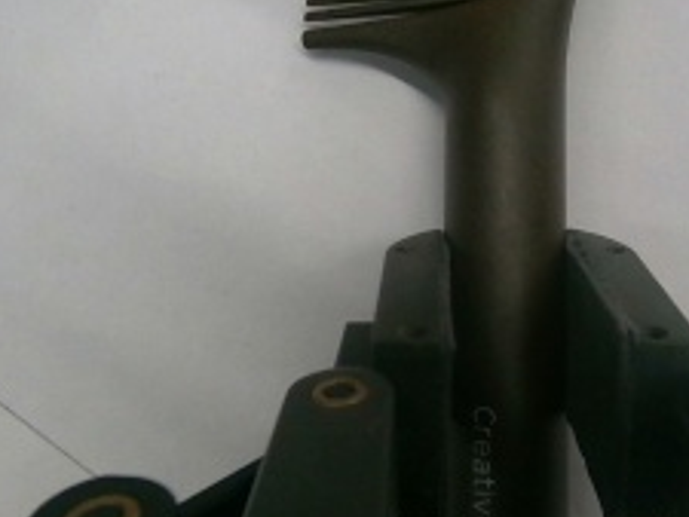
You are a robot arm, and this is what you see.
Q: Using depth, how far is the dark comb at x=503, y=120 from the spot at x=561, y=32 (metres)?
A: The dark comb at x=503, y=120 and the spot at x=561, y=32 sit about 0.016 m from each other.
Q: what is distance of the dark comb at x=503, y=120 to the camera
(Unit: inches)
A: Relative to the camera, the dark comb at x=503, y=120 sits at a depth of 3.4 in.
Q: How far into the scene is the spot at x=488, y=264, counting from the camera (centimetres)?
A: Along the camera's viewing axis, the spot at x=488, y=264 is 8.4 cm out.
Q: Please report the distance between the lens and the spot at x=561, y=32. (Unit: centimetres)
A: The spot at x=561, y=32 appears at a camera distance of 8.9 cm.
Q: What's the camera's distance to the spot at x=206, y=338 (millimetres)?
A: From the viewpoint of this photo, the spot at x=206, y=338 is 120 mm away.
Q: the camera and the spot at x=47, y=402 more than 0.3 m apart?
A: No.
